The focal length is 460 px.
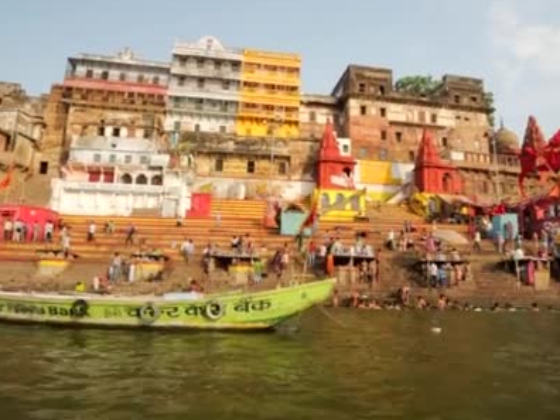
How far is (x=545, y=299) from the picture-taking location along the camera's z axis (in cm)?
2255

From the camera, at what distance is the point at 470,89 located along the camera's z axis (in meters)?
52.4

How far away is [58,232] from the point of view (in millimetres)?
29385

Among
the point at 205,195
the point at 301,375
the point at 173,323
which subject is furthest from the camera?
the point at 205,195

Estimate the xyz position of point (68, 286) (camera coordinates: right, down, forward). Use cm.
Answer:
(-993, 359, 2164)

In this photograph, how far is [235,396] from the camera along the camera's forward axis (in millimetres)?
7339

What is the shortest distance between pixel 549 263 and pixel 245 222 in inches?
737

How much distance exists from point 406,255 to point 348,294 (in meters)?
5.09

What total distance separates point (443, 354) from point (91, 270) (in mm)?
18220

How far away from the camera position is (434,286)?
2288 centimetres

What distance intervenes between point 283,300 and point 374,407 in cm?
654

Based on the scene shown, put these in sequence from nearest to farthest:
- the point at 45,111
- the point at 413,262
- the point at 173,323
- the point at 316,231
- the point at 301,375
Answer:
1. the point at 301,375
2. the point at 173,323
3. the point at 413,262
4. the point at 316,231
5. the point at 45,111

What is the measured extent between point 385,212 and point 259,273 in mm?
17727

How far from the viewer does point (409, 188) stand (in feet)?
141

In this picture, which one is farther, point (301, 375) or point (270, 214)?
point (270, 214)

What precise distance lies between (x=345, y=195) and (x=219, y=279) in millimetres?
15073

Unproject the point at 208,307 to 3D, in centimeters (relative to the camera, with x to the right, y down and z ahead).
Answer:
(-207, 284, 1330)

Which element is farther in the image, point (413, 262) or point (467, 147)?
point (467, 147)

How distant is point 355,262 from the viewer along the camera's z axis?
2409cm

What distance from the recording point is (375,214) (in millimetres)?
36246

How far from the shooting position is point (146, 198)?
34857 mm

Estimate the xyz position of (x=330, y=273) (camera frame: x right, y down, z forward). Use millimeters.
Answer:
(2574, 3247, 23204)

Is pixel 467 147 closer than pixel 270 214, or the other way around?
pixel 270 214
